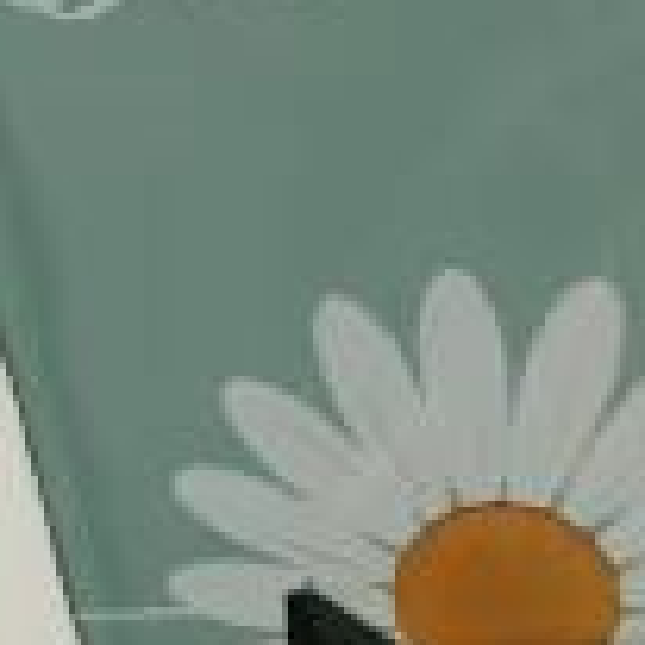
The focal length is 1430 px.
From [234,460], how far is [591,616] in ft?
0.22

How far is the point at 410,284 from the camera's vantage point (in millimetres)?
238

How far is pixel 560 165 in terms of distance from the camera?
22.7cm

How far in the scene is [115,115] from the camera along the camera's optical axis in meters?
0.23

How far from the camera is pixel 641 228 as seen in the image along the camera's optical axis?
22.9cm

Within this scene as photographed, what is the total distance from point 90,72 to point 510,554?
0.11 meters

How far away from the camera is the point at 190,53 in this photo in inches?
9.03

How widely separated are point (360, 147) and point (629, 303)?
4.8 centimetres

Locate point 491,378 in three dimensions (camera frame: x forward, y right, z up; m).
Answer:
(0.242, 0.027, -0.009)

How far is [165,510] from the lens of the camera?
0.26m

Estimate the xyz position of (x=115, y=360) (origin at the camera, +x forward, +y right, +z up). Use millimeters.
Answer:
(252, -36, -7)

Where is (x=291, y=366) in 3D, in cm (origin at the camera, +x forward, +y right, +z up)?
(24.7, -0.5, -0.7)

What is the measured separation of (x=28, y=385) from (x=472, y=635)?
0.09 meters

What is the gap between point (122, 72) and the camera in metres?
0.23

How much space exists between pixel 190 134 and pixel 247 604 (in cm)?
8.9

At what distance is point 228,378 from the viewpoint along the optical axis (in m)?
0.25

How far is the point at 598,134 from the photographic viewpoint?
0.737ft

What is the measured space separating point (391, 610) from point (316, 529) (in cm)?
2.0
